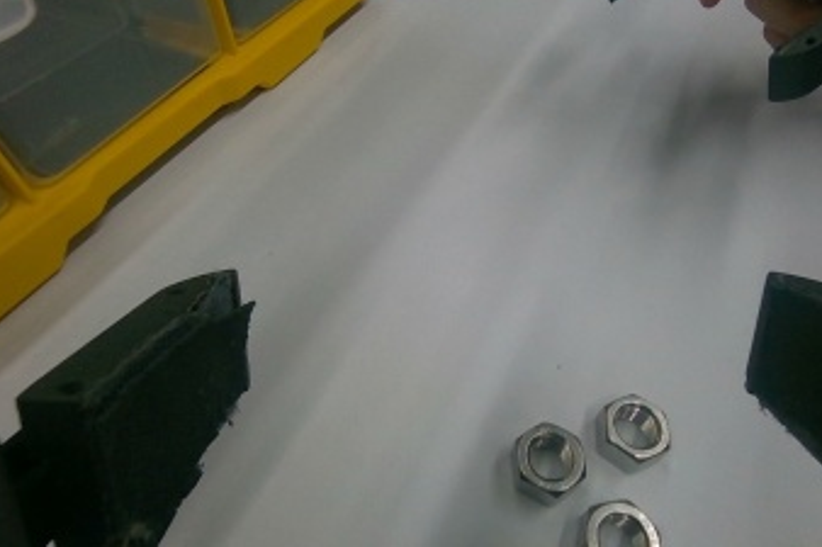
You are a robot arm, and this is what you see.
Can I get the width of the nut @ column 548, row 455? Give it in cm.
2.2 centimeters

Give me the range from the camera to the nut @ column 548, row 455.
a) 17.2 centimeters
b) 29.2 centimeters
a) 17.2 centimeters

